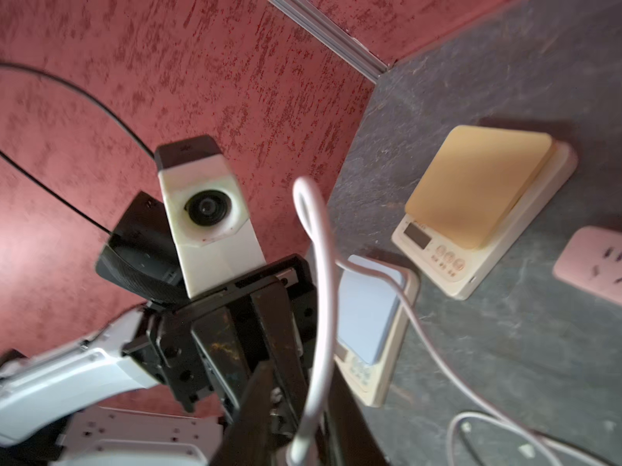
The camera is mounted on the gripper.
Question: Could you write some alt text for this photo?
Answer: A robot arm with a camera on it beside small digital scales and a white cable on a grey surface, with a textured red wall behind.

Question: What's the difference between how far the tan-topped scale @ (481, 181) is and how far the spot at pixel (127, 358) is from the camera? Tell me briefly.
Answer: That's about 8.7 cm.

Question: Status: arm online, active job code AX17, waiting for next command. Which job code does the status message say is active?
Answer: AX17

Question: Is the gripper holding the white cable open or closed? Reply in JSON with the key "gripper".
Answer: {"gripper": "closed"}

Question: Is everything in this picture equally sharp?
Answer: No, the dark shapes at the bottom edge are blurry, while the robot arm in the middle is clearer.

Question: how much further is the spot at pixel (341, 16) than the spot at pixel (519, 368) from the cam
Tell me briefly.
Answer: Just about 33.8 cm.

